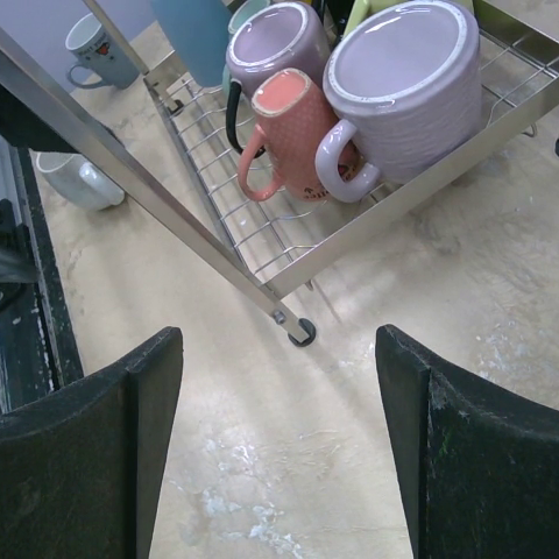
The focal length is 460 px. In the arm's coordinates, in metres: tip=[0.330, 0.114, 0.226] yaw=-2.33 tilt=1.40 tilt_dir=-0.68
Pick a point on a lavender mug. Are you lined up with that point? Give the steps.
Lavender mug: pixel (285, 35)
Going straight down, the gripper lands at: (407, 438)
Error right in the image ≈ -0.031 m
Error up in the image ≈ 0.285 m
Image right, in the arm's axes = (cos(yaw), sin(yaw)) = (cos(-2.33), sin(-2.33)) = (-0.688, -0.725)
Image up, in the arm's axes = (-sin(yaw), cos(yaw)) = (0.725, -0.688)
Move = error right × image right + error up × image up = -0.031 × (-0.688, -0.725) + 0.285 × (0.725, -0.688) = (0.228, -0.174) m
New position = tip + move = (0.330, 0.114) + (0.228, -0.174) = (0.558, -0.060) m
Distance to move = √(0.228² + (-0.174)²) = 0.287 m
Lined up (within 0.02 m)? 0.287 ≥ 0.02, so no
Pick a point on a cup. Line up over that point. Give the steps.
Cup: pixel (407, 105)
Going straight down, the gripper lands at: (407, 438)
Error right in the image ≈ 0.049 m
Error up in the image ≈ 0.169 m
Image right, in the arm's axes = (cos(yaw), sin(yaw)) = (cos(-2.33), sin(-2.33)) = (-0.688, -0.725)
Image up, in the arm's axes = (-sin(yaw), cos(yaw)) = (0.725, -0.688)
Move = error right × image right + error up × image up = 0.049 × (-0.688, -0.725) + 0.169 × (0.725, -0.688) = (0.089, -0.152) m
New position = tip + move = (0.330, 0.114) + (0.089, -0.152) = (0.419, -0.038) m
Distance to move = √(0.089² + (-0.152)²) = 0.176 m
Lined up to begin with (within 0.02 m)? 0.176 ≥ 0.02, so no
